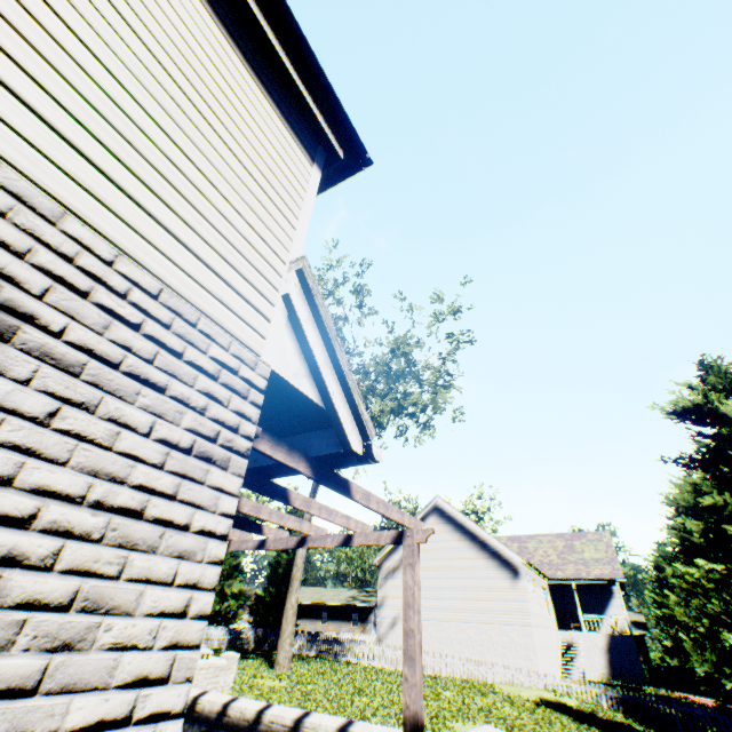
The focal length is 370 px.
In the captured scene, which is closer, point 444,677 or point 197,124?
point 197,124

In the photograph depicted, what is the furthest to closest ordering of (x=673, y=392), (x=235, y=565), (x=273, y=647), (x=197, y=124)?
(x=235, y=565), (x=273, y=647), (x=673, y=392), (x=197, y=124)

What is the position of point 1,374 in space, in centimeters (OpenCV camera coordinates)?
(-136, 3, 136)

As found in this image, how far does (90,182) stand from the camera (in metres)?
1.85

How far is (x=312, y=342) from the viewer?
3057 mm

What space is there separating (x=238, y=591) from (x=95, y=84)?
42.5 m

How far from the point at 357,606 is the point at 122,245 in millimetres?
57795

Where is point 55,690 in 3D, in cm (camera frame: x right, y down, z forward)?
(-108, 113, 127)

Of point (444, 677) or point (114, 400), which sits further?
point (444, 677)

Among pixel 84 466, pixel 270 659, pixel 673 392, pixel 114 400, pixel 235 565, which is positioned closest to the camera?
pixel 84 466

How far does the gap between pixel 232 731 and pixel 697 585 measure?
24343 millimetres

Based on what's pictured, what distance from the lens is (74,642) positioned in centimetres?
135

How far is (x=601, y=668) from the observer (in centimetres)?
2586

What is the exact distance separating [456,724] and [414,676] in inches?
430

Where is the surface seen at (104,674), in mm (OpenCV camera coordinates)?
(-1001, 1181, 1402)

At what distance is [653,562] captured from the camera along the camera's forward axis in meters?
36.5

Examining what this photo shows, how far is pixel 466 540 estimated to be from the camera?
83.3 feet

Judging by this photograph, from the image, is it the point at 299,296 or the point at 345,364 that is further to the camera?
the point at 345,364

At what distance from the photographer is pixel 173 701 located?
1584 mm

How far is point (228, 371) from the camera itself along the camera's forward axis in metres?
2.32

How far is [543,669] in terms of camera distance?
21.2 m

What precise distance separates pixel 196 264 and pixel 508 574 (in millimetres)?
26904

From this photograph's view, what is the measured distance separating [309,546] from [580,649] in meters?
30.9
